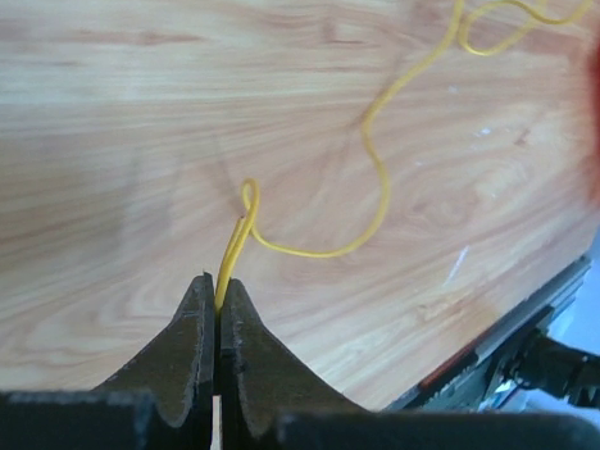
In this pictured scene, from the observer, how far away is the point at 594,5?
1.357ft

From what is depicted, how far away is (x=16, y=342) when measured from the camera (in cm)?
14.0

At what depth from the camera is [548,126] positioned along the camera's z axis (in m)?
0.447

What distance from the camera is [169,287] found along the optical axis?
0.594 ft

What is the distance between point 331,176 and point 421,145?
2.97 inches

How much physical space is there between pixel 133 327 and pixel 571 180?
53.0 centimetres

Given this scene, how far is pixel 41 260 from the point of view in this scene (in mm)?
137

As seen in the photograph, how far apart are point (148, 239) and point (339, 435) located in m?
0.140

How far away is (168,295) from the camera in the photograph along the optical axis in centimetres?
18.2

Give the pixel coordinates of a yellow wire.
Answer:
(373, 157)

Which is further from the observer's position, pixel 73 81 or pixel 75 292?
pixel 75 292

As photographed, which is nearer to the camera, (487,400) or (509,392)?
(487,400)

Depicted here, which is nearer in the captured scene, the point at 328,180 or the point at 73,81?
the point at 73,81

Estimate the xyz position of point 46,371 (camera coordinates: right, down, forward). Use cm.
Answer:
(-7.4, 4.3, 15.3)

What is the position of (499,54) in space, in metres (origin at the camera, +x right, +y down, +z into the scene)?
(0.107, -0.093, 0.319)

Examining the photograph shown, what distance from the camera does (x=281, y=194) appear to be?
210mm

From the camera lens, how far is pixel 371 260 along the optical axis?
0.298 m

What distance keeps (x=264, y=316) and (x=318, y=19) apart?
119 mm
